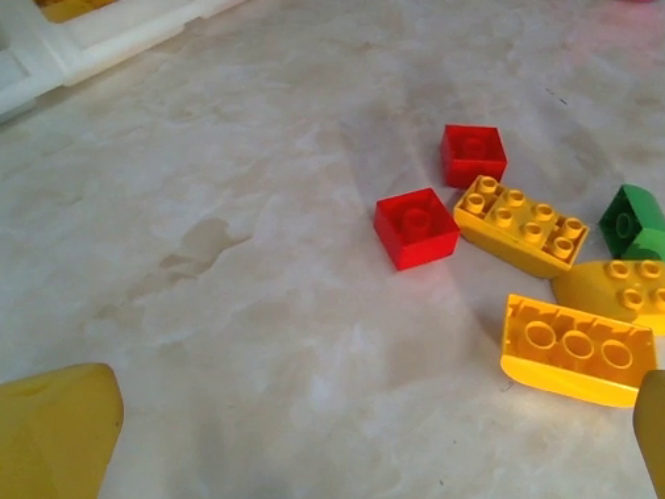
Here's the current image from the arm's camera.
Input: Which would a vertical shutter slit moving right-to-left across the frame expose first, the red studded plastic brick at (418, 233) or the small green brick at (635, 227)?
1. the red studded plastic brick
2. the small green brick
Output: 2
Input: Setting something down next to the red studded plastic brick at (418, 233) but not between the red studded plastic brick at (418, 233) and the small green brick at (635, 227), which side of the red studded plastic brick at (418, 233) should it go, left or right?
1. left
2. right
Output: 1
